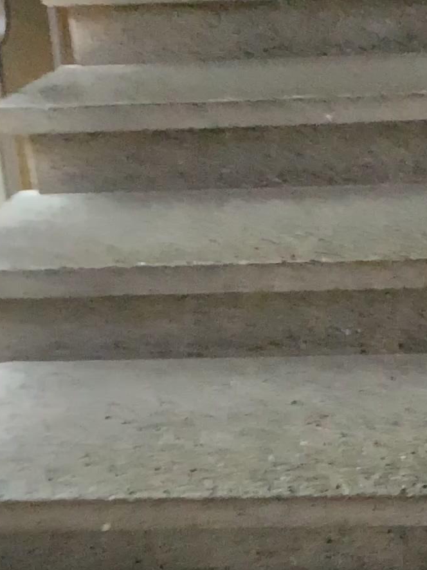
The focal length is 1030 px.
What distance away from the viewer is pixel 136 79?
1.81 meters

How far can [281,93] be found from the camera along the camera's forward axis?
1713mm

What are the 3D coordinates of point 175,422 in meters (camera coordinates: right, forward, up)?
(-0.05, 1.34, -0.18)

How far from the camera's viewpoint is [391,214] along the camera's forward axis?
1427 millimetres

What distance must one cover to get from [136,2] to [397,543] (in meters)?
1.14

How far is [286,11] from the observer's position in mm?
1931

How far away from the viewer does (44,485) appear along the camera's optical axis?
1.24m

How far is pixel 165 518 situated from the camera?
3.87 ft

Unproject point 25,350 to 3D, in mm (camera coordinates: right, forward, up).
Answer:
(-271, 1523, -93)

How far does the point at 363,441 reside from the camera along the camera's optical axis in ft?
4.10

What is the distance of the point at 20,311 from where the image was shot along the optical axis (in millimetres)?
1517

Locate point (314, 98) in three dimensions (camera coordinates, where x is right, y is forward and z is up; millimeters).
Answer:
(168, 1693, 309)

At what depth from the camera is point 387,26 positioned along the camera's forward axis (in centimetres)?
187
